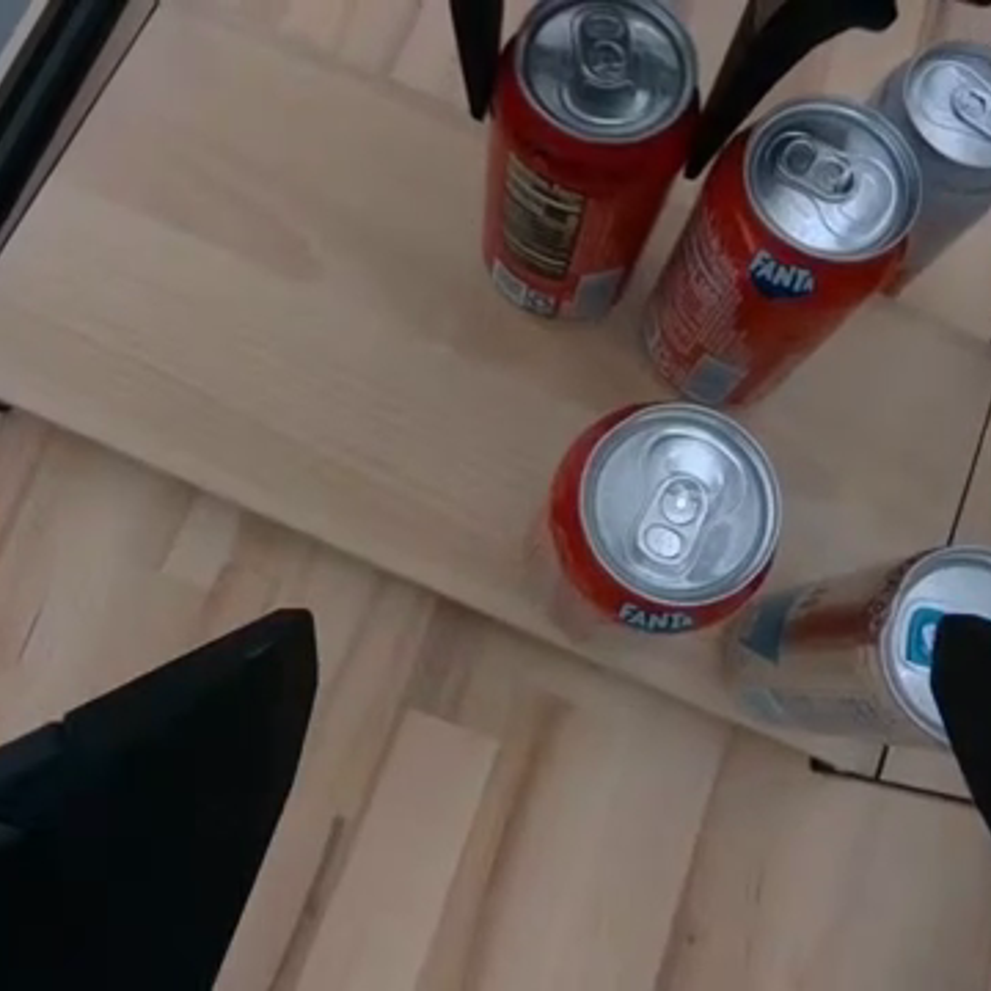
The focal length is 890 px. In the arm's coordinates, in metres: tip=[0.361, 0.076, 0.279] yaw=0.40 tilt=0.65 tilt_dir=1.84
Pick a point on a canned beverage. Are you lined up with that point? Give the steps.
Canned beverage: pixel (788, 249)
Going straight down, the gripper lands at: (516, 740)
Offset right in the image: about 0.070 m
Offset up in the image: about 0.134 m
Image right, in the arm's axes = (cos(yaw), sin(yaw)) = (cos(0.40), sin(0.40)) = (0.921, 0.389)
Image up, in the arm's axes = (-sin(yaw), cos(yaw)) = (-0.389, 0.921)
Move = offset right * image right + offset up * image up = 0.070 * (0.921, 0.389) + 0.134 * (-0.389, 0.921) = (0.012, 0.151) m
Goal = tip + move = (0.361, 0.076) + (0.012, 0.151) = (0.373, 0.227) m
Length of the move = sqrt(0.012^2 + 0.151^2) = 0.151 m
Lined up (within 0.02 m)? 0.151 >= 0.02, so no
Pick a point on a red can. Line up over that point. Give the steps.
Red can: pixel (593, 94)
Going straight down, the gripper lands at: (516, 740)
Offset right in the image: about 0.012 m
Offset up in the image: about 0.180 m
Image right, in the arm's axes = (cos(yaw), sin(yaw)) = (cos(0.40), sin(0.40)) = (0.921, 0.389)
Image up, in the arm's axes = (-sin(yaw), cos(yaw)) = (-0.389, 0.921)
Move = offset right * image right + offset up * image up = 0.012 * (0.921, 0.389) + 0.180 * (-0.389, 0.921) = (-0.059, 0.170) m
Goal = tip + move = (0.361, 0.076) + (-0.059, 0.170) = (0.302, 0.246) m
Length of the move = sqrt((-0.059)^2 + 0.170^2) = 0.180 m
Lined up to begin with (within 0.02 m)? 0.180 >= 0.02, so no
